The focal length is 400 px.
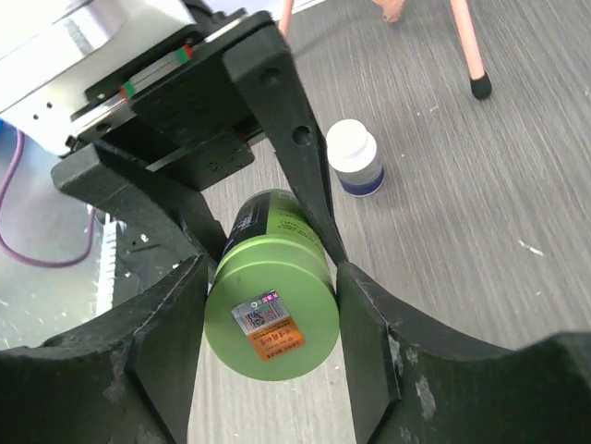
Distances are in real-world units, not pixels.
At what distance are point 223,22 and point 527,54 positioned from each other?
17.07 inches

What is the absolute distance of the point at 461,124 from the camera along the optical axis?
448mm

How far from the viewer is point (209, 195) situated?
20.71 inches

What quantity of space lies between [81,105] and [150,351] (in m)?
0.110

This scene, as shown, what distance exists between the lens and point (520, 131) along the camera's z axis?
0.423 m

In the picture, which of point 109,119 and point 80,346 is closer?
point 80,346

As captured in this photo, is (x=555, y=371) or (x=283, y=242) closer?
(x=555, y=371)

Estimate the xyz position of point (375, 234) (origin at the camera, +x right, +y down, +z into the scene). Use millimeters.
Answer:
(85, 13, 433)

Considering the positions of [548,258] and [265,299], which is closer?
[265,299]

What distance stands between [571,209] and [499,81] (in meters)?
0.164

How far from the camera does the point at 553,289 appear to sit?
1.183 feet

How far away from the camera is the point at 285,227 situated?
0.169 m

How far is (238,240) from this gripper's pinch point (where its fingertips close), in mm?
22

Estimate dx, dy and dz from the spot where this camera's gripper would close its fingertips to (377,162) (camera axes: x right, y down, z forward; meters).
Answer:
(0.092, -0.078, 0.260)

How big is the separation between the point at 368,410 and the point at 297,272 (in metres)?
0.051

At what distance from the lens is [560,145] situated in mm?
405

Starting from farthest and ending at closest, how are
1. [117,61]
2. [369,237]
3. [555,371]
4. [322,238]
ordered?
[369,237] > [322,238] > [117,61] > [555,371]

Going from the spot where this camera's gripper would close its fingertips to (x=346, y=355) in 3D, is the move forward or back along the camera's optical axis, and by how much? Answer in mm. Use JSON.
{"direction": "back", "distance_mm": 20}

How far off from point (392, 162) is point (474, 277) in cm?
15.2

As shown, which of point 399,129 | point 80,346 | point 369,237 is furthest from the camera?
point 399,129

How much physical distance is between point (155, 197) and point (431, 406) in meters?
0.142

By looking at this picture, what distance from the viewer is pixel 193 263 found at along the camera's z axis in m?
0.138

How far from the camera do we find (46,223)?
23.96 inches

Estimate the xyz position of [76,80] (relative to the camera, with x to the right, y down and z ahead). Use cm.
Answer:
(-7.8, -5.0, 13.8)

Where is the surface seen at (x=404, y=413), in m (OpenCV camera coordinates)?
(0.020, 0.035, 0.073)

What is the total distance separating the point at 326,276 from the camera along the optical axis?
5.71 inches

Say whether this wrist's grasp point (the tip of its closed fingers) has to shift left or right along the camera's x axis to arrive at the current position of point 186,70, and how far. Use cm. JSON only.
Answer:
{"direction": "left", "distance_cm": 2.9}
